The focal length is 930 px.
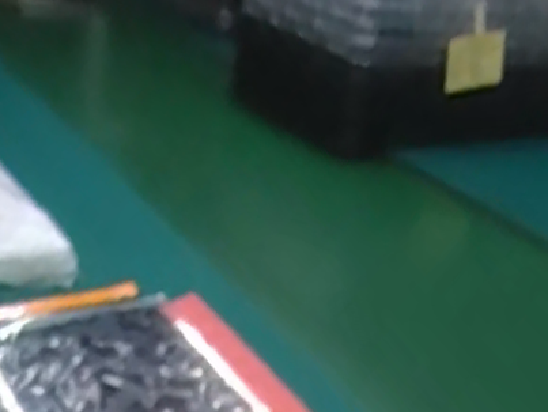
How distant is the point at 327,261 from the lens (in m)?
1.519

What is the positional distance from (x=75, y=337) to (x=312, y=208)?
0.779 meters

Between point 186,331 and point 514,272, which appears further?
point 514,272

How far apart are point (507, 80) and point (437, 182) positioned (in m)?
0.194

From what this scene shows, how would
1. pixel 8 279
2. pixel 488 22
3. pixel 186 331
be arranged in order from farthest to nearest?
pixel 488 22 → pixel 8 279 → pixel 186 331

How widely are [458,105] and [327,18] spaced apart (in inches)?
9.82

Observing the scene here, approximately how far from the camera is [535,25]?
1.450 metres

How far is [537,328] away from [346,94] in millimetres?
492

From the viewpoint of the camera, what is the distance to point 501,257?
1.504m

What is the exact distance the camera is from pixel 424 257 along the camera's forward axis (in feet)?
4.985

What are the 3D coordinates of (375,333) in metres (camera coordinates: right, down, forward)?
(0.166, 0.208, 1.525)

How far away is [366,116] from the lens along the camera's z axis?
1.428 metres

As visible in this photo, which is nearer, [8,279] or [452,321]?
[8,279]

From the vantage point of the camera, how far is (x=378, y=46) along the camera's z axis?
4.476 feet

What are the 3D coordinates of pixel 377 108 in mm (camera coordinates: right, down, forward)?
(158, -149, 1426)

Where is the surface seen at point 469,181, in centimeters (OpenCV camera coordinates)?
(31.6, -4.0, 151.2)

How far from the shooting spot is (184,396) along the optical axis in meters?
0.686

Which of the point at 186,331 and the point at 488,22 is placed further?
the point at 488,22

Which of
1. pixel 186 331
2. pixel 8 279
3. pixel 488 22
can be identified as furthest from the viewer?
pixel 488 22

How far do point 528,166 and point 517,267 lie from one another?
16.2cm

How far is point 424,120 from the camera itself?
147.2cm

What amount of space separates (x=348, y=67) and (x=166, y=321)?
0.688 metres

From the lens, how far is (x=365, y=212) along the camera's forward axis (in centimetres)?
151.0
